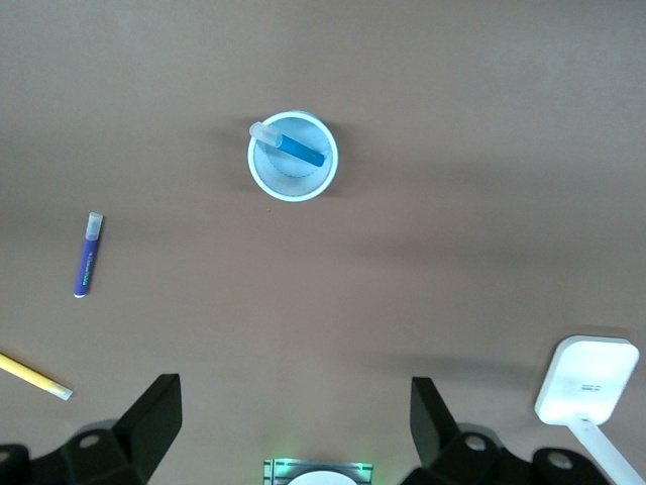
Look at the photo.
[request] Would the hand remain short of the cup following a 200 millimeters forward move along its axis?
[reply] yes
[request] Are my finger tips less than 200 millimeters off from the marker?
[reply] no
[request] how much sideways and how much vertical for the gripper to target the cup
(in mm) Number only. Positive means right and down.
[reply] [-23, -91]
